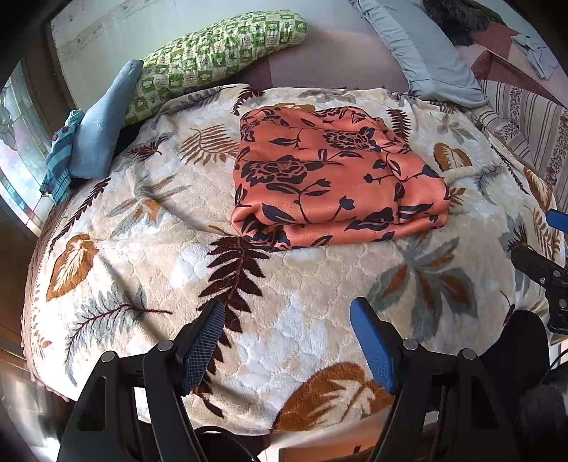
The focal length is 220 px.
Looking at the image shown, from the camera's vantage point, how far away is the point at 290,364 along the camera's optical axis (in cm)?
20.1

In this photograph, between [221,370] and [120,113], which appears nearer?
[221,370]

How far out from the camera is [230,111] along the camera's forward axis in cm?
48.4

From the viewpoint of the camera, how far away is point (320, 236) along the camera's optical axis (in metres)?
0.24

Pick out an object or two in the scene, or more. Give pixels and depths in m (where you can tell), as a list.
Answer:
- striped blue garment [60,156]
- green checked pillow [217,53]
- leaf-patterned blanket [149,249]: 0.284 m
- blue folded cloth [103,124]

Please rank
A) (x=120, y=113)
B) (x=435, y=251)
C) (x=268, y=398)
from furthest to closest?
(x=120, y=113)
(x=435, y=251)
(x=268, y=398)

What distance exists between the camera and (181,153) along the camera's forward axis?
41.0 centimetres

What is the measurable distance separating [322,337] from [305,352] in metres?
0.02

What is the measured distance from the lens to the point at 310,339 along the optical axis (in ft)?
0.69

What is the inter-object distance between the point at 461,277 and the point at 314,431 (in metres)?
0.26

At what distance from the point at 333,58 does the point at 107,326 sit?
83.5 centimetres

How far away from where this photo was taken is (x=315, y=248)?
26.1 centimetres

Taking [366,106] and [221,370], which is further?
[366,106]

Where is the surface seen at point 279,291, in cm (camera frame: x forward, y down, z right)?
(24.4, 5.4, -0.6)

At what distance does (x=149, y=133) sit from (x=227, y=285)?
50.9 cm

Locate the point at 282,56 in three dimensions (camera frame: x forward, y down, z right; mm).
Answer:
(486, -551, -10)

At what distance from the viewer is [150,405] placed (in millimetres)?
43

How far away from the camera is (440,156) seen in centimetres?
39.4
